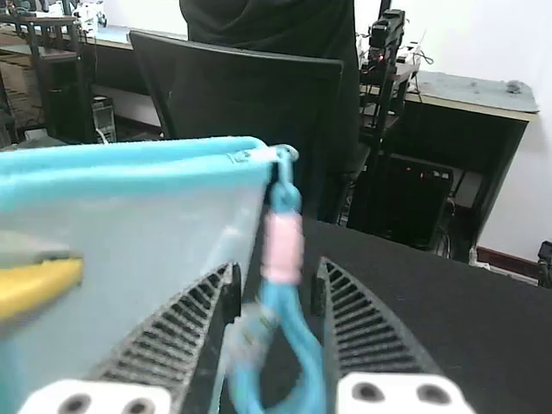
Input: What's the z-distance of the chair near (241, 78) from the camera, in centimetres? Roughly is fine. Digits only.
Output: 75
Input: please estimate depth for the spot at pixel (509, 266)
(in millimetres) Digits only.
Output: 1611
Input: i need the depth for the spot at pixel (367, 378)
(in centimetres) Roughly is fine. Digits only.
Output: 8
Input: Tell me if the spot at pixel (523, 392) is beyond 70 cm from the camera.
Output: No
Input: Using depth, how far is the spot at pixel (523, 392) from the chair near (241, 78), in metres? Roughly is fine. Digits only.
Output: 0.64
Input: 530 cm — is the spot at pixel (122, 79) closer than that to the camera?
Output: Yes
